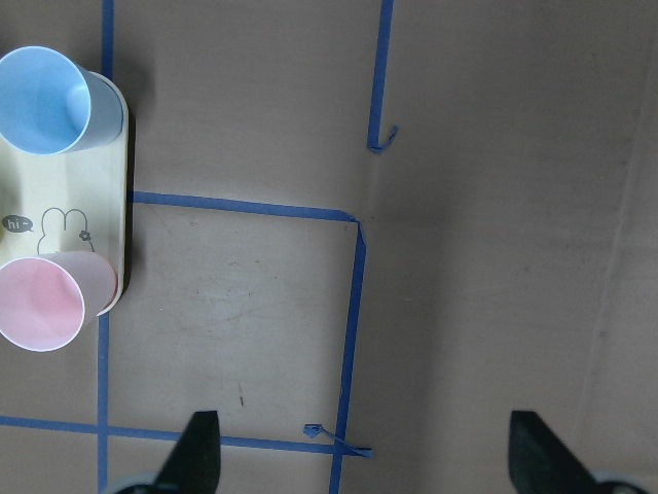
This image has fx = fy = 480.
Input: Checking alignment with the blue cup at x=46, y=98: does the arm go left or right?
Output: Left, I think.
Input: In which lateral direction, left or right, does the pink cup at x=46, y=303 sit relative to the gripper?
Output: The answer is left.
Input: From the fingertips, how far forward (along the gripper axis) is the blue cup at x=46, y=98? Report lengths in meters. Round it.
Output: Estimated 0.26 m.
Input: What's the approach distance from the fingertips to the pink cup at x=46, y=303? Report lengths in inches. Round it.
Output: 10 in from the fingertips.
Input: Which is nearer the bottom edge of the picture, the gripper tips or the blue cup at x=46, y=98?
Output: The gripper tips are nearer the bottom of the picture than the blue cup at x=46, y=98.
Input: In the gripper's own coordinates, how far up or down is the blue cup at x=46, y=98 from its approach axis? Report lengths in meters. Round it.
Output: The gripper should go 0.16 m up.
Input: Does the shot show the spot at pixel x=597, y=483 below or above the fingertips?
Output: In the shot, the spot at pixel x=597, y=483 is below the fingertips.
